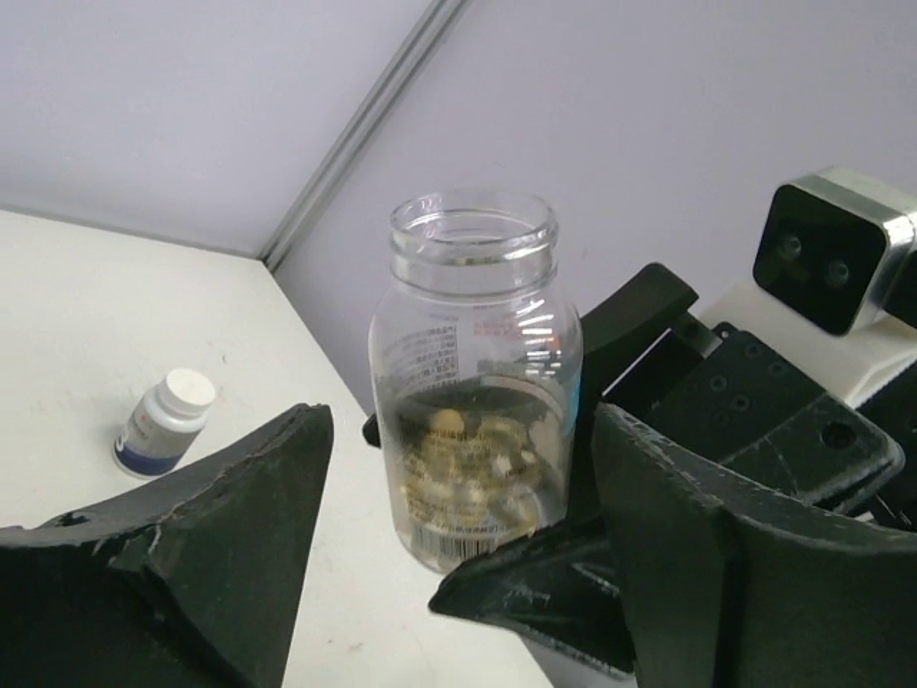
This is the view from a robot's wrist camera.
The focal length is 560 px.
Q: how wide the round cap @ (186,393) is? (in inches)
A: ~1.5 inches
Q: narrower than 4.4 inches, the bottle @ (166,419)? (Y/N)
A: Y
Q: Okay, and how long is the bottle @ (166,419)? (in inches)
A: ~3.7 inches
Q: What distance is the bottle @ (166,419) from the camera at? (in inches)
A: ~16.5 inches
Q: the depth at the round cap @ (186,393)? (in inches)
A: ~16.7 inches
